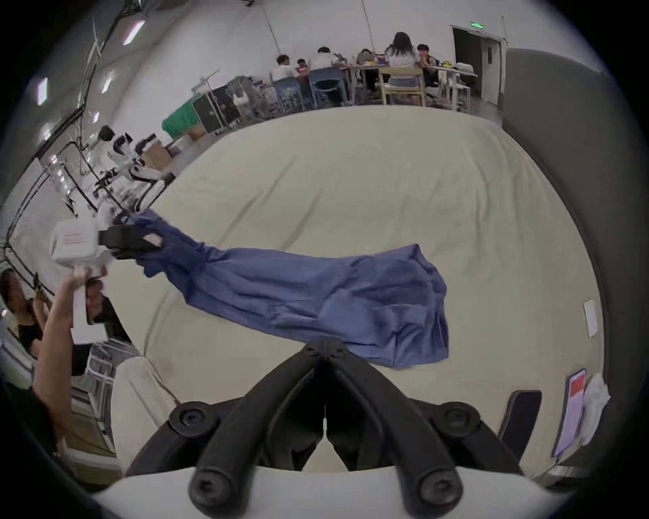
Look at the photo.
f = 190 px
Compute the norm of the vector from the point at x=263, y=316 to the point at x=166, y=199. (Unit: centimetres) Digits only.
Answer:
102.9
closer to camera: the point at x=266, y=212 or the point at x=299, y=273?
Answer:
point at x=299, y=273
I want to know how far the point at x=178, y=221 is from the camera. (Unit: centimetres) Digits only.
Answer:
57.3
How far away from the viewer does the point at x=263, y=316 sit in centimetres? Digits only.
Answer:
29.5
